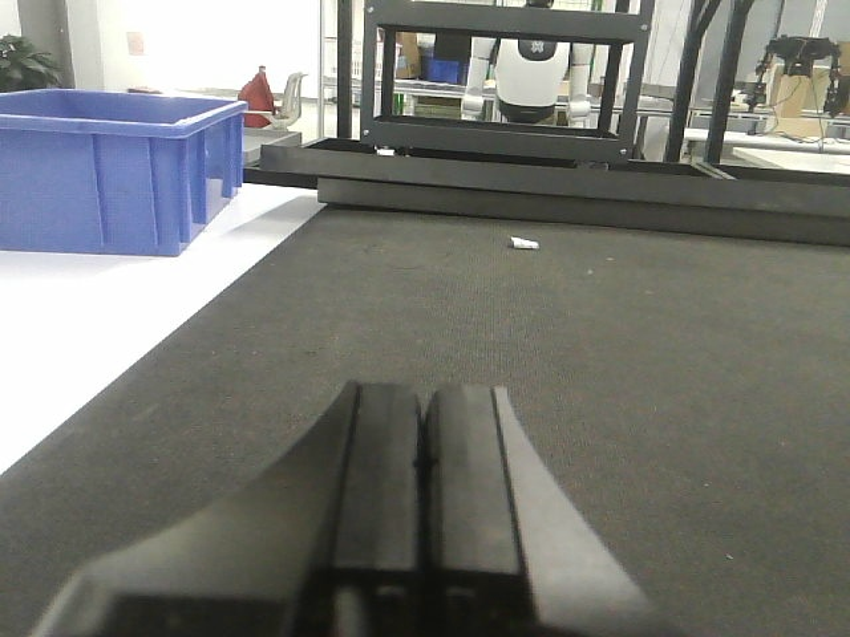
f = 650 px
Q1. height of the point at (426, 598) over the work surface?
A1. approx. 6.4 inches

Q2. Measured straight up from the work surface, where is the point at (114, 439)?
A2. approx. 0.0 inches

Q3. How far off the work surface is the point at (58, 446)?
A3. approx. 0.0 inches

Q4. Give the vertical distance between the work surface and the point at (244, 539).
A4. approx. 6.7 inches

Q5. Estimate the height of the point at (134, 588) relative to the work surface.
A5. approx. 6.8 inches

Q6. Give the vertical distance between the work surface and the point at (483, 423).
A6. approx. 6.6 inches

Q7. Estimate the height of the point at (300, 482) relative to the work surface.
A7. approx. 6.6 inches

